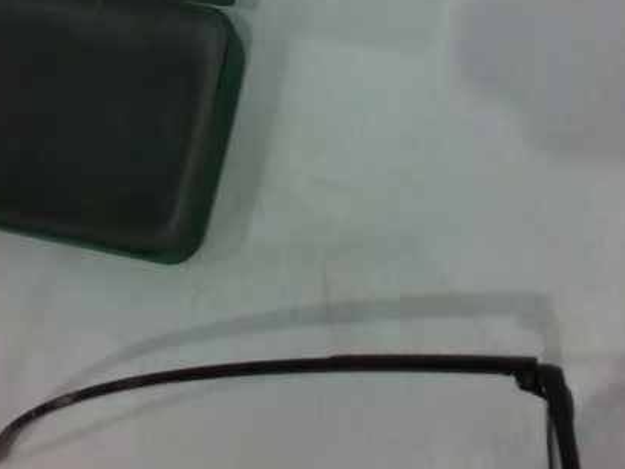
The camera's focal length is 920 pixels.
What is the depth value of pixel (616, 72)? roughly 24 cm
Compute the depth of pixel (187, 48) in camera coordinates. roughly 24 cm
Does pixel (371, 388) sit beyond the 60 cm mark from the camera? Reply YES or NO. NO
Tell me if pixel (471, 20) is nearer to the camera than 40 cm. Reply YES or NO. YES
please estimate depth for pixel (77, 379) roughly 25 cm
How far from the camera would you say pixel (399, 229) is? roughly 25 cm
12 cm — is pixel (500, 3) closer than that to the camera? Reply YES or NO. NO
